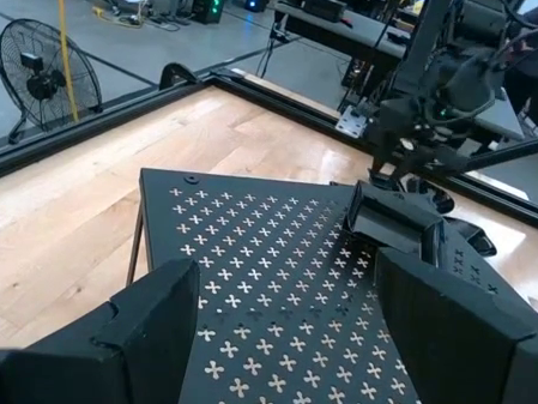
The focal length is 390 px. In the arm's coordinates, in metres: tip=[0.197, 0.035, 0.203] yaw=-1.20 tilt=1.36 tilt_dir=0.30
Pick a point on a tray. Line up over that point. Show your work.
Tray: pixel (270, 251)
Spot straight below the gripper: (220, 388)
Error right in the picture: about 0.023 m
Error up in the picture: about 0.084 m
Picture right, in the arm's axes = (cos(yaw), sin(yaw)) = (cos(-1.20), sin(-1.20)) = (0.362, -0.932)
Picture up, in the arm's axes = (-sin(yaw), cos(yaw)) = (0.932, 0.362)
Move = error right * picture right + error up * picture up = 0.023 * (0.362, -0.932) + 0.084 * (0.932, 0.362) = (0.087, 0.009) m
New position = tip + move = (0.197, 0.035) + (0.087, 0.009) = (0.284, 0.044) m
Distance to move = sqrt(0.087^2 + 0.009^2) = 0.087 m
Lined up before the move (within 0.02 m)? 0.087 >= 0.02, so no
